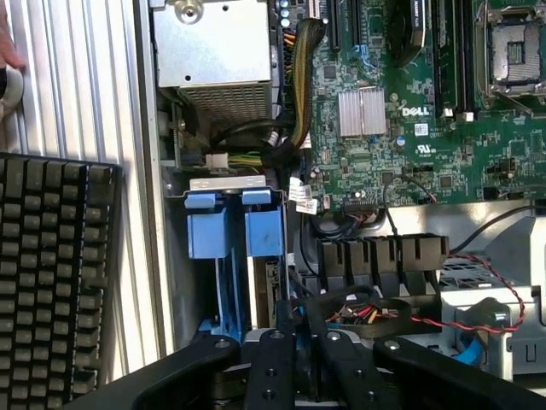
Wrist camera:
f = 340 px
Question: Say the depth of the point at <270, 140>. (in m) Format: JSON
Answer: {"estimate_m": 0.336}

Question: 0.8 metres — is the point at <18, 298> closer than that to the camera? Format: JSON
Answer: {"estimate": true}

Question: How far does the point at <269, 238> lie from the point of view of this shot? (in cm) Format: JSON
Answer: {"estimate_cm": 20.0}

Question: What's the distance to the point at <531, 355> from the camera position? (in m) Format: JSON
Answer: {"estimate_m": 0.260}

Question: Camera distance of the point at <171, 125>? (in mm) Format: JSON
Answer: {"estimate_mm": 212}

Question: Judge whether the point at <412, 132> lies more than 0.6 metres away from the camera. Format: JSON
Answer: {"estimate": false}

